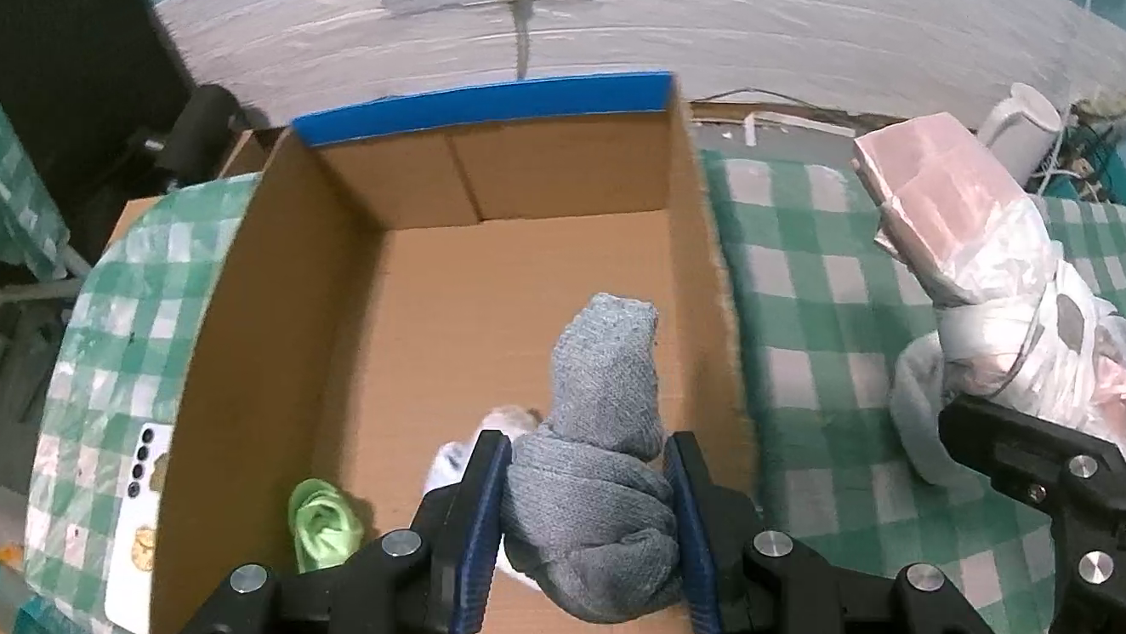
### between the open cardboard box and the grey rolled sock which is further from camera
open cardboard box

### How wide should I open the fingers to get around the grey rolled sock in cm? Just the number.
3.4

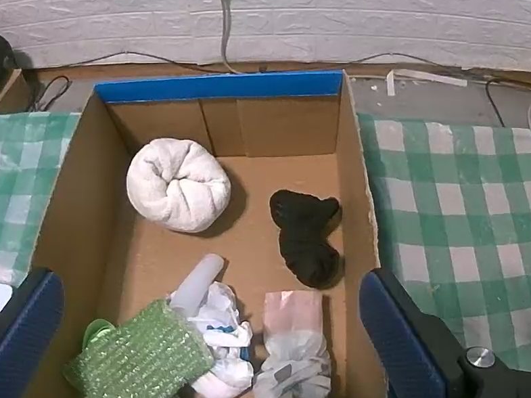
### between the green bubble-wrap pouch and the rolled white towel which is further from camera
rolled white towel

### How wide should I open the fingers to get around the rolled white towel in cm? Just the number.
8.7

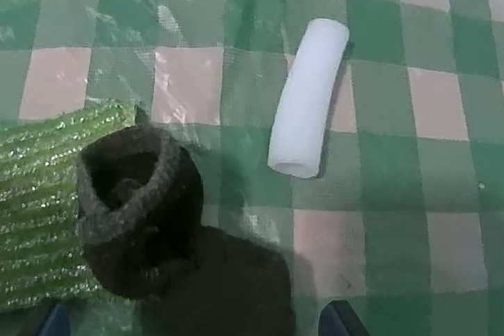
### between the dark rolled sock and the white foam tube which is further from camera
white foam tube

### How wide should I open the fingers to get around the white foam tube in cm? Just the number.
2.2

